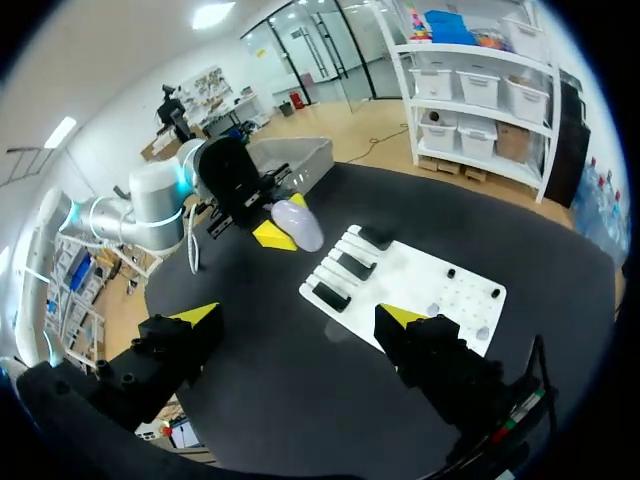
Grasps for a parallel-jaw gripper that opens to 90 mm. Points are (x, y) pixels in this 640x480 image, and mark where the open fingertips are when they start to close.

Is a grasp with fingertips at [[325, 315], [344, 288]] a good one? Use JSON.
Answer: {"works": true}

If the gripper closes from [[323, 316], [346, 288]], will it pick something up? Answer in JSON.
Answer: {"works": true}

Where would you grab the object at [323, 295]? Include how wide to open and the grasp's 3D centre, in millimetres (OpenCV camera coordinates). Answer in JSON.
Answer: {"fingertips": [[326, 313], [343, 291]], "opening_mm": 43, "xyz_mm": [42, 102, 298]}

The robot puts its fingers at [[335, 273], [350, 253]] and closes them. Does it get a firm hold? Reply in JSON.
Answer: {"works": true}

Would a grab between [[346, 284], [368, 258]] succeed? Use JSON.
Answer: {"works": true}

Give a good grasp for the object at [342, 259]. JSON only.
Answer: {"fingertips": [[350, 281], [365, 260]]}

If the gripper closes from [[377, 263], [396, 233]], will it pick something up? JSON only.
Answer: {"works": true}

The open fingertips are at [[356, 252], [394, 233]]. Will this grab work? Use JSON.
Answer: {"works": true}

